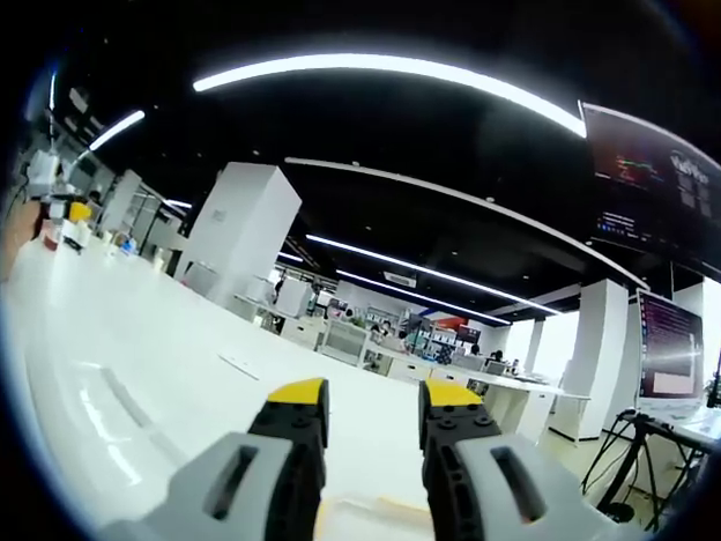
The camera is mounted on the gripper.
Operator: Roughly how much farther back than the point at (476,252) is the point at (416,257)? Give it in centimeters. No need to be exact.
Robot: 89 centimeters.
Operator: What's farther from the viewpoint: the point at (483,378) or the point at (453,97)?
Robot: The point at (483,378).
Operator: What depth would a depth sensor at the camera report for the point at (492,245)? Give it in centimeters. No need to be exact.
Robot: 337 centimeters.
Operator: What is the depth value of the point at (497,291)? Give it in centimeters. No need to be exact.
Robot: 435 centimeters.
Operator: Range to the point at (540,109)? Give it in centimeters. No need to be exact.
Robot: 99 centimeters.
